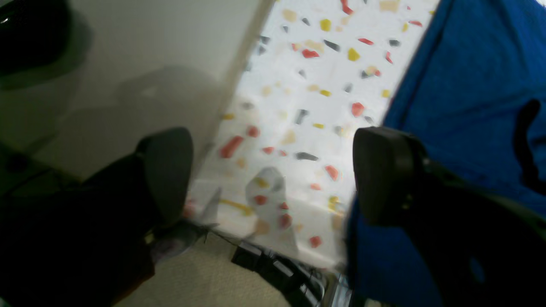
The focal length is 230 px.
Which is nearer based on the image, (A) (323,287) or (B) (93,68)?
(B) (93,68)

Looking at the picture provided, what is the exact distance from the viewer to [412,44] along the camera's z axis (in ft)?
0.703

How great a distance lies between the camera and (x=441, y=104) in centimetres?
20.5

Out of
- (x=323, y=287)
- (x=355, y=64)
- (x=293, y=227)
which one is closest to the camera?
(x=293, y=227)

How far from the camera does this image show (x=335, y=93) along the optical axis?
0.205 m

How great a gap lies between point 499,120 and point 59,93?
1.244 feet

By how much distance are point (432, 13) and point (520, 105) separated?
116 millimetres

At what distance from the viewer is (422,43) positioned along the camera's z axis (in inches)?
8.44

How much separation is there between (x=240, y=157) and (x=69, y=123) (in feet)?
0.467

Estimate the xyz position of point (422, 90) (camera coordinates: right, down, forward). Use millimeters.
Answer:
(131, -59, 208)

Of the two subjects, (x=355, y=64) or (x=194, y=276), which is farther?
(x=194, y=276)

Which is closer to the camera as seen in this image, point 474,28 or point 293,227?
point 293,227

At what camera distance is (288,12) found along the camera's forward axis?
203 mm

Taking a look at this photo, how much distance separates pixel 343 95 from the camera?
0.206 metres

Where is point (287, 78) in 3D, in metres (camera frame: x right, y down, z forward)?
(0.009, -0.067, 0.200)

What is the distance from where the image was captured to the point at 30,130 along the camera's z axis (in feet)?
0.599

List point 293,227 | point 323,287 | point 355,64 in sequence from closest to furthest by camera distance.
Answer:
point 293,227 → point 355,64 → point 323,287

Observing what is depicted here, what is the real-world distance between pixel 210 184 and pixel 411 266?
0.559 ft

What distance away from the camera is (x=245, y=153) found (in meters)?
0.188

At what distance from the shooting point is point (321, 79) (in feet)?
0.673

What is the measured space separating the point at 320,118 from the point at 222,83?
0.091m

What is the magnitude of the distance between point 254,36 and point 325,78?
7.4 centimetres

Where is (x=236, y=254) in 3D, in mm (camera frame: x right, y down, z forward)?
(-155, 382, 896)
